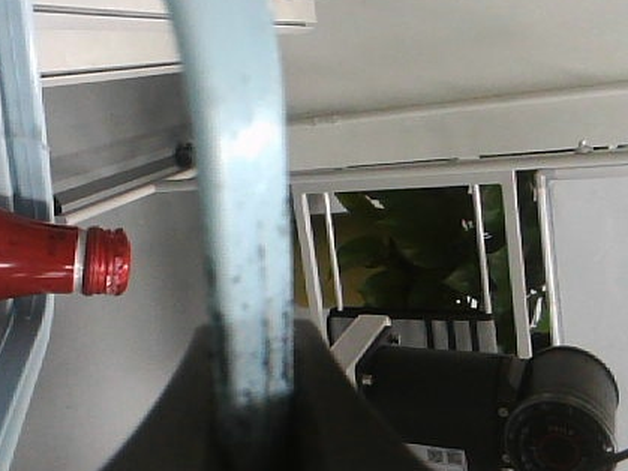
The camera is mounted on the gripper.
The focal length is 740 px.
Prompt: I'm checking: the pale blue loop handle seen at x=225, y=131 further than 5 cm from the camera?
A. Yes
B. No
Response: A. Yes

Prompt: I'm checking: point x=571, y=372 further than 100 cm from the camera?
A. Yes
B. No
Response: B. No

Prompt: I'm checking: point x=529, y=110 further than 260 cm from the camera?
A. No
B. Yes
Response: A. No

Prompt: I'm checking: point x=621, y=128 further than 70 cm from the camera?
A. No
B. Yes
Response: B. Yes

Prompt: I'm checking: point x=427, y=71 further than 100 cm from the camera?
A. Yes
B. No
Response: A. Yes

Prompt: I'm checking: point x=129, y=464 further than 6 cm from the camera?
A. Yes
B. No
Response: A. Yes

